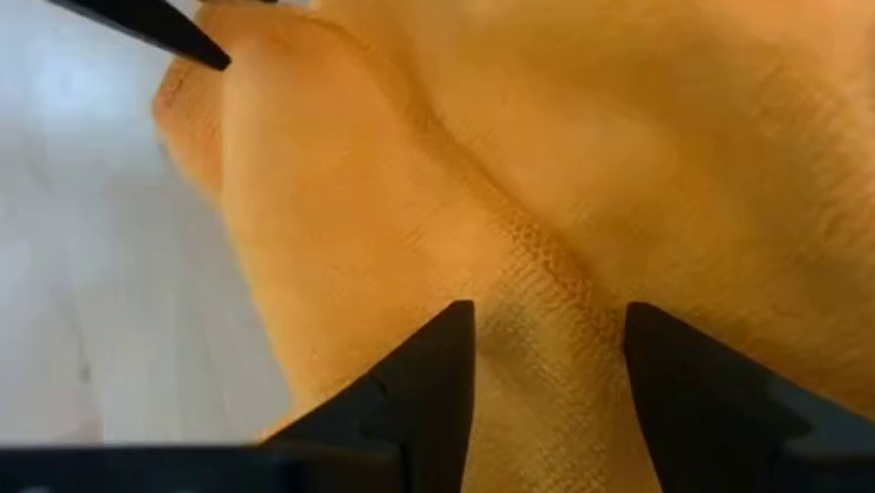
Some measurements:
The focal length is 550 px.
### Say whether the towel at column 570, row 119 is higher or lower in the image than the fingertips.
higher

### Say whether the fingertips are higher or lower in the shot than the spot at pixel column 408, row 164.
lower

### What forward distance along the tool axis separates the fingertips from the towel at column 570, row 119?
23 mm

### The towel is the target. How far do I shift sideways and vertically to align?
right by 2 mm, up by 37 mm

